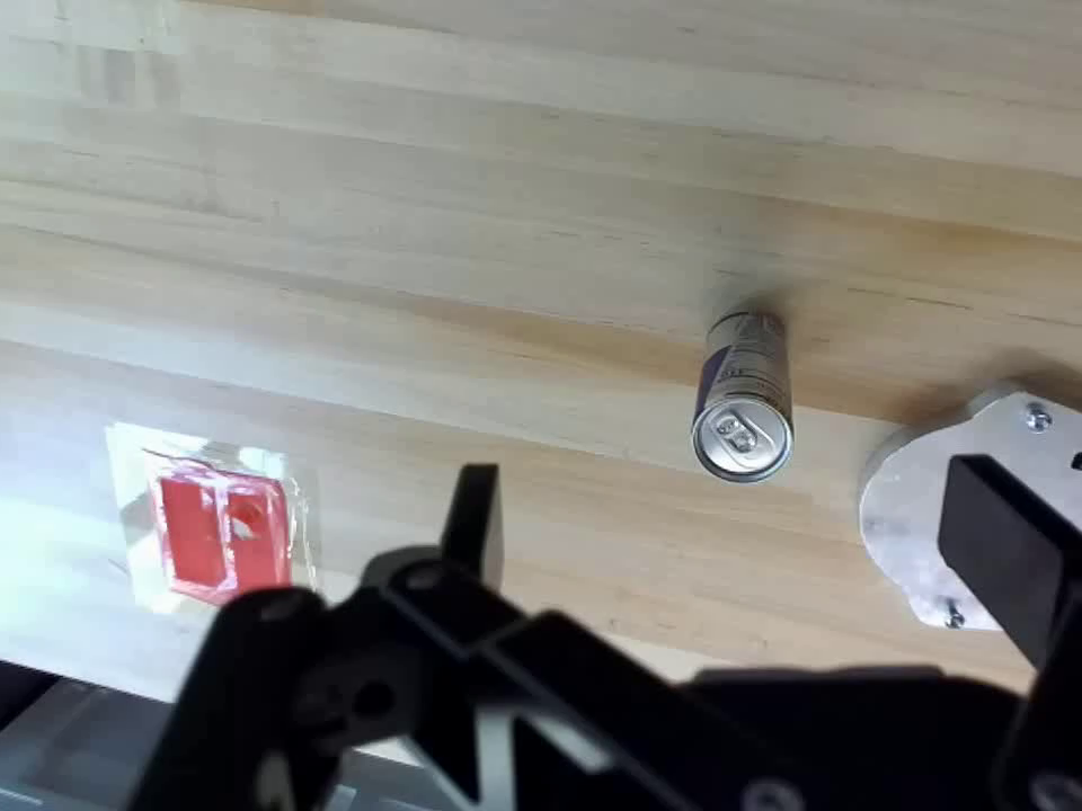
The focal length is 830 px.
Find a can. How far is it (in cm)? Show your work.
Location: (742, 431)
Opposite edges: (698, 397), (790, 397)
Size in pixels = 790 - 698 = 92 px
Real size ≈ 5.0 cm
Distance from the camera = focal length × real size / size in pixels = 830 × 5.0 / 92 = 45.1 cm
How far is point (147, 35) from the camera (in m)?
0.556
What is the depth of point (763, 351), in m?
0.488
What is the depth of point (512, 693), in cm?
9.1
